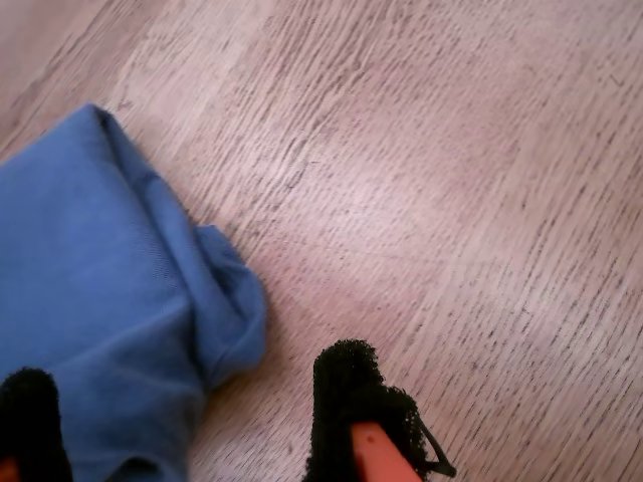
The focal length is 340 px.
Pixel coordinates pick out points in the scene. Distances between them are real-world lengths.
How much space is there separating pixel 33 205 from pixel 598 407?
23.7cm

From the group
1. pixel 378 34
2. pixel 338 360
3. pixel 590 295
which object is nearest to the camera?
pixel 338 360

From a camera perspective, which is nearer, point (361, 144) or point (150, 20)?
point (361, 144)

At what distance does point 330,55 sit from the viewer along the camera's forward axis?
0.560 feet

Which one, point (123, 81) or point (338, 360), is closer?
point (338, 360)

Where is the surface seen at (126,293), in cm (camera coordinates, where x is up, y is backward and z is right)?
(-2.1, -13.4, -6.6)

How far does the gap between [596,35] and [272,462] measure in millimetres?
218

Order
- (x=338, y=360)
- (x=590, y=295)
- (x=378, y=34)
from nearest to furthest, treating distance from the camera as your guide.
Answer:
(x=338, y=360) → (x=590, y=295) → (x=378, y=34)

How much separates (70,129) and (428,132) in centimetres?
16.4

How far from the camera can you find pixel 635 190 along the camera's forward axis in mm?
121

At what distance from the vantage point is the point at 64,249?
0.483ft

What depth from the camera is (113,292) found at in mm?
136

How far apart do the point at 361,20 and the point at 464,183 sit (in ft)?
0.320

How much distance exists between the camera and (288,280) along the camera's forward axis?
0.152m

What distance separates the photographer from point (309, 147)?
0.163 m

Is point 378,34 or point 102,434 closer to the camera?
point 102,434

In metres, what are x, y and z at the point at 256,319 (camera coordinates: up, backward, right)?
(-0.031, -0.134, -0.014)

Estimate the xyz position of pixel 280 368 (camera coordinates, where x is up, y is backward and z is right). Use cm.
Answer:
(-5.4, -14.5, -0.5)

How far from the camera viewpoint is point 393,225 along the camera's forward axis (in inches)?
5.66

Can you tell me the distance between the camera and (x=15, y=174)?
0.533ft

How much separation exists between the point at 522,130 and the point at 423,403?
0.114 meters

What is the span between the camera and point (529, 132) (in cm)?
13.5

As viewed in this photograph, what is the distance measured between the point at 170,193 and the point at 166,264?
1.78 inches
